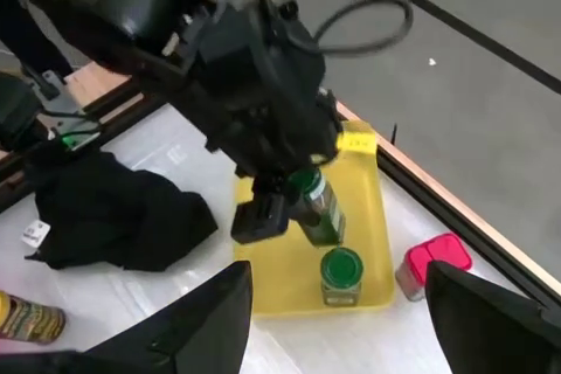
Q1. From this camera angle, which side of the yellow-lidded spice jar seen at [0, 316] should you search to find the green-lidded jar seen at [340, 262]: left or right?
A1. Right

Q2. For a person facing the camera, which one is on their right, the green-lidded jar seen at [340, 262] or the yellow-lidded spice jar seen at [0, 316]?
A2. The yellow-lidded spice jar

